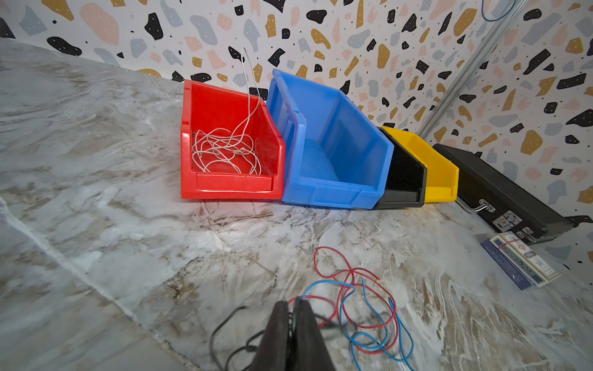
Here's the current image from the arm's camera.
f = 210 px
[request] Planning a pinch grasp: is the blue bin seen at (338, 150) narrower than the 0.33 m finger gap?
[reply] Yep
[request] Is the breadth of the red bin seen at (215, 107) smaller than 0.21 m?
[reply] Yep
[request] Length of the straight line joining the yellow bin seen at (441, 170) and the red bin seen at (215, 107)? In meters, please.
[reply] Around 0.476 m.
[request] Of the red bin seen at (215, 107) and the blue bin seen at (338, 150), which one is farther from the camera?
[reply] The blue bin is further.
